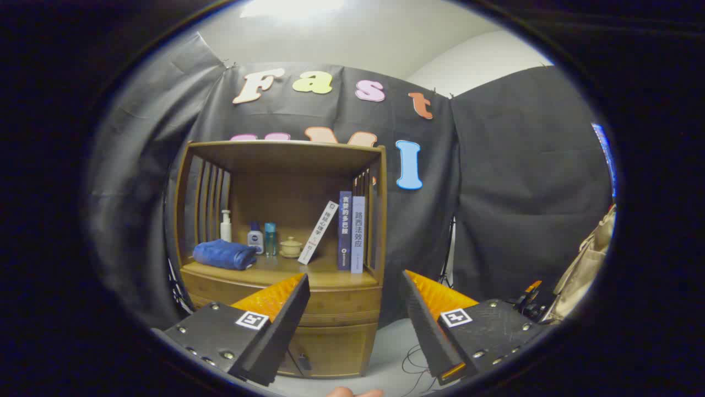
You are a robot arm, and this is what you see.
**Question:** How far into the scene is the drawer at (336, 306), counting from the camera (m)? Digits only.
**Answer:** 0.363

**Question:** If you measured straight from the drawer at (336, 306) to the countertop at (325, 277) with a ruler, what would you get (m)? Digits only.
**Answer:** 0.100

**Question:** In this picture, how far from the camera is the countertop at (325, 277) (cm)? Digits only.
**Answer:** 44.0

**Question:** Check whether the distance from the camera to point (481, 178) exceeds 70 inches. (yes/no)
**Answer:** No

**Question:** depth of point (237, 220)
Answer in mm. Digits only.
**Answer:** 636

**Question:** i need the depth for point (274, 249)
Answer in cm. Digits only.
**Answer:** 60.5

